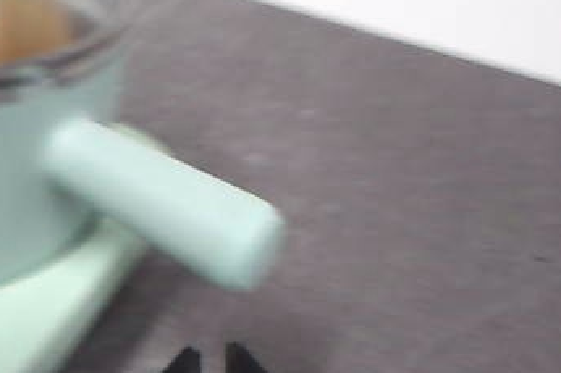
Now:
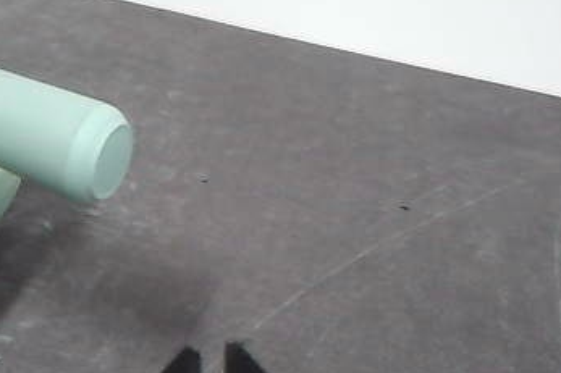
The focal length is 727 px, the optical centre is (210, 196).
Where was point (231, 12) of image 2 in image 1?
[372, 19]
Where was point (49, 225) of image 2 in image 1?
hidden
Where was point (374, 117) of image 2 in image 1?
[515, 148]
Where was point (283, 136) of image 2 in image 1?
[416, 167]
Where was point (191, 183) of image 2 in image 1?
[319, 217]
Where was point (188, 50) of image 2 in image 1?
[324, 62]
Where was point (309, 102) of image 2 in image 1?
[446, 127]
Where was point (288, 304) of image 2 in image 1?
[408, 362]
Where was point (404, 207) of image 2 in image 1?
[539, 258]
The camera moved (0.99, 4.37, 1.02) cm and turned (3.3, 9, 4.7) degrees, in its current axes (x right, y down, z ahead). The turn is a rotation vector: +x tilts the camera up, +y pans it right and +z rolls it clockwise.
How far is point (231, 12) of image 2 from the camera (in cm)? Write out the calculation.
Match in image 1: (372, 19)
Lens distortion: small
Corrected for the turn = (372, 19) rotated by (-3.3, -9, -4.7) degrees = (241, 58)
Shift in y = 58 − 12 = 46 px
Pixels from centre = 58 − 196 = -138 px
Depth = (focal length × move down − pixels from centre × move ahead) / shift = (727 × 4.37 − (-138) × 1.02) / 46 = (3176.99 − (-140.76)) / 46 = 3317.75 / 46 = 72.1 cm
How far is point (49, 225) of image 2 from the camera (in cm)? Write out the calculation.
Match in image 1: hidden, so can't triangulate
Estimated depth ≈ 37.7 cm
